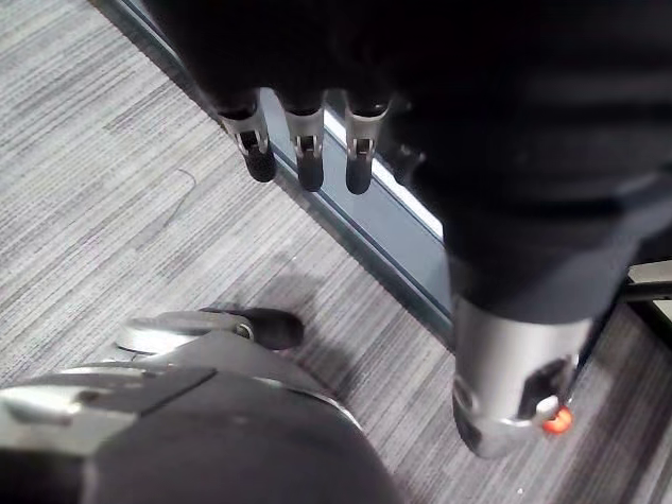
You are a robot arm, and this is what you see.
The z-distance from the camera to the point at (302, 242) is 60.6 centimetres.
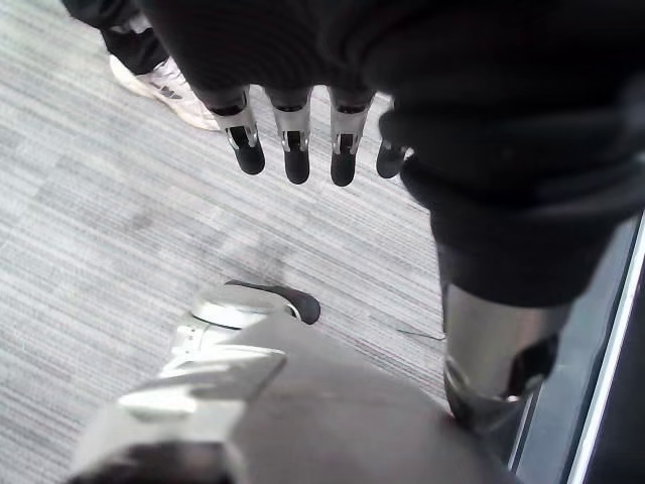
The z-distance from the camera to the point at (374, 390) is 12.9 centimetres.
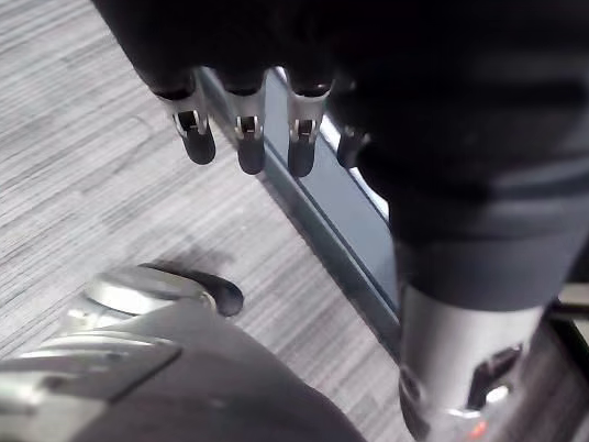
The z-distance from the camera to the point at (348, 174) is 53.0 centimetres.
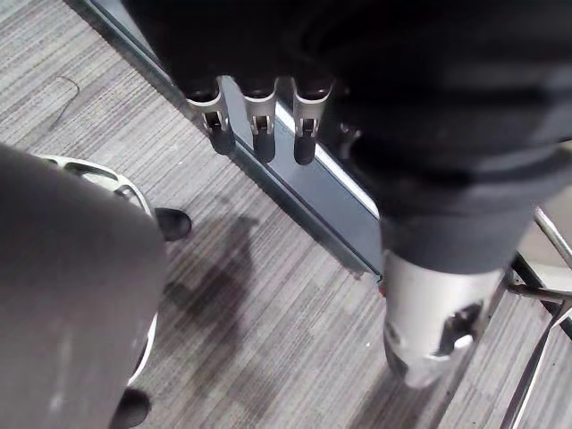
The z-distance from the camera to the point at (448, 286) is 8.6 centimetres.
